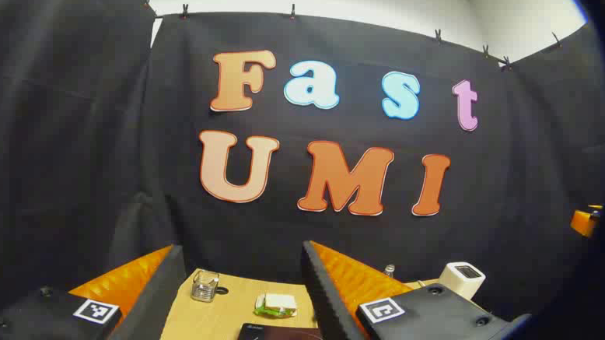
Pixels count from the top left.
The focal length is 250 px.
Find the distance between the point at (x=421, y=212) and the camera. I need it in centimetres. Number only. 98.3
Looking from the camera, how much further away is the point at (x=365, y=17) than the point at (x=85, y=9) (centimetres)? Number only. 70.4
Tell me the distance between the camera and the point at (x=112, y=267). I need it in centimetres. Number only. 65.9
